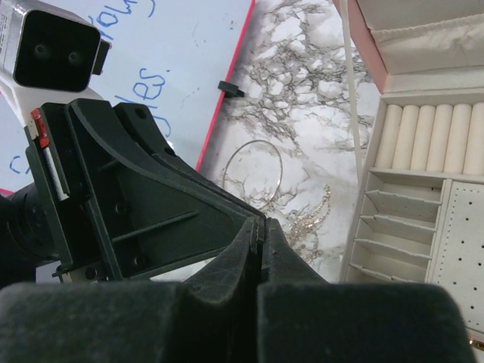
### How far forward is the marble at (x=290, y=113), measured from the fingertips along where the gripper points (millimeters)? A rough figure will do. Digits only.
284

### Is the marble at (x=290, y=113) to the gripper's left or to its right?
right

